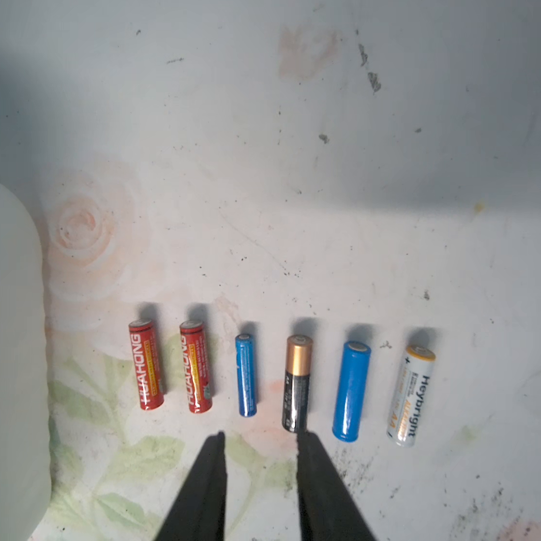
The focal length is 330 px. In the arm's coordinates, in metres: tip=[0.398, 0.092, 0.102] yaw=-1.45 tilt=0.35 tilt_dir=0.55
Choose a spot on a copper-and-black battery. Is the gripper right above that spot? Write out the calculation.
Copper-and-black battery: pixel (298, 342)
Where the gripper would land: (275, 329)
Gap right in the picture ≈ 0.013 m
Gap up in the picture ≈ -0.003 m
Picture right, in the arm's axes = (cos(yaw), sin(yaw)) = (cos(-1.45), sin(-1.45)) = (0.121, -0.993)
Picture up, in the arm's axes = (-sin(yaw), cos(yaw)) = (0.993, 0.121)
Move = gap right × picture right + gap up × picture up = 0.013 × (0.121, -0.993) + (-0.003) × (0.993, 0.121) = (-0.001, -0.013) m
Goal = tip + move = (0.398, 0.092) + (-0.001, -0.013) = (0.397, 0.079) m
Distance to move = √((-0.001)² + (-0.013)²) = 0.013 m
Lined up (within 0.02 m)? 0.013 < 0.02, so yes
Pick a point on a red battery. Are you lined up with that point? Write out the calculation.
Red battery: pixel (150, 386)
Where the gripper would land: (275, 329)
Gap right in the picture ≈ -0.069 m
Gap up in the picture ≈ -0.032 m
Picture right, in the arm's axes = (cos(yaw), sin(yaw)) = (cos(-1.45), sin(-1.45)) = (0.121, -0.993)
Picture up, in the arm's axes = (-sin(yaw), cos(yaw)) = (0.993, 0.121)
Move = gap right × picture right + gap up × picture up = -0.069 × (0.121, -0.993) + (-0.032) × (0.993, 0.121) = (-0.040, 0.065) m
Goal = tip + move = (0.398, 0.092) + (-0.040, 0.065) = (0.358, 0.157) m
Distance to move = √((-0.040)² + 0.065²) = 0.076 m
Lined up (within 0.02 m)? 0.076 ≥ 0.02, so no
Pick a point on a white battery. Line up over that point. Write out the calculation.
White battery: pixel (418, 362)
Where the gripper would land: (275, 329)
Gap right in the picture ≈ 0.072 m
Gap up in the picture ≈ -0.008 m
Picture right, in the arm's axes = (cos(yaw), sin(yaw)) = (cos(-1.45), sin(-1.45)) = (0.121, -0.993)
Picture up, in the arm's axes = (-sin(yaw), cos(yaw)) = (0.993, 0.121)
Move = gap right × picture right + gap up × picture up = 0.072 × (0.121, -0.993) + (-0.008) × (0.993, 0.121) = (0.001, -0.072) m
Goal = tip + move = (0.398, 0.092) + (0.001, -0.072) = (0.399, 0.020) m
Distance to move = √(0.001² + (-0.072)²) = 0.072 m
Lined up to begin with (within 0.02 m)? 0.072 ≥ 0.02, so no
